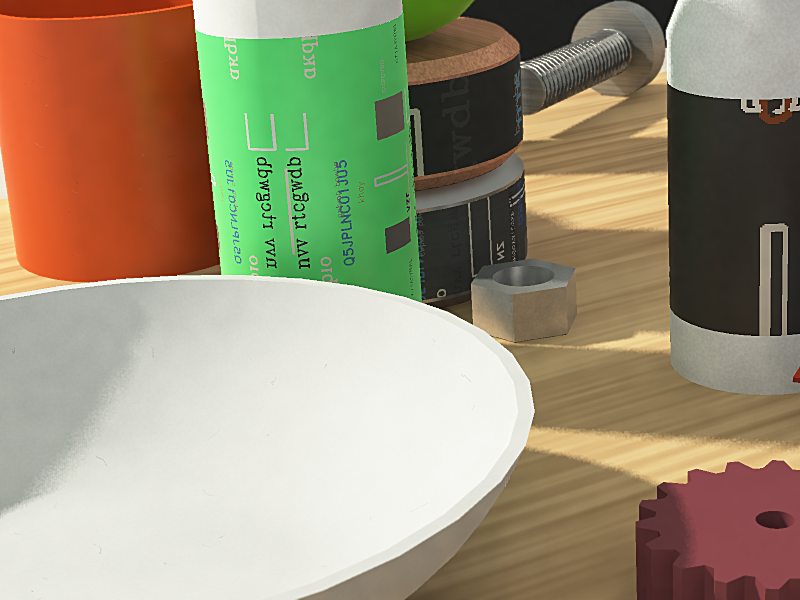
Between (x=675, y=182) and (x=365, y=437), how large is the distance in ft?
0.33

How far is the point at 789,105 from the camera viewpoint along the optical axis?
37.3 cm

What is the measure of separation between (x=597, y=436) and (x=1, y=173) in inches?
13.43

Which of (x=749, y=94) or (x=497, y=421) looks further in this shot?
(x=749, y=94)

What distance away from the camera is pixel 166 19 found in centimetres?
48.7

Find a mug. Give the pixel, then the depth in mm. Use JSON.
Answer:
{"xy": [105, 139], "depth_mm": 493}

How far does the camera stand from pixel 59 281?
0.51 m

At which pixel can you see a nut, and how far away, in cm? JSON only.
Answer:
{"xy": [524, 300], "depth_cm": 43.6}

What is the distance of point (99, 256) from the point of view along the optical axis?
0.51 meters

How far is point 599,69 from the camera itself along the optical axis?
0.66m

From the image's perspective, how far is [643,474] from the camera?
36.1 cm

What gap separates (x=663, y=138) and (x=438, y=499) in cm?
33.5

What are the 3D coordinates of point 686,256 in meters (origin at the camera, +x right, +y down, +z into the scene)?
(0.068, -0.010, 0.398)

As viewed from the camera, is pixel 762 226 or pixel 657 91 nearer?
pixel 762 226

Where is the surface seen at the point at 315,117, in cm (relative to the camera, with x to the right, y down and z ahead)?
(-1.9, -4.2, 38.1)

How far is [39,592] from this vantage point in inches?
12.64

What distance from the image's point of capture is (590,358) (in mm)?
426

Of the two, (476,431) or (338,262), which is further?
(338,262)

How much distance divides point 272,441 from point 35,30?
0.18 meters
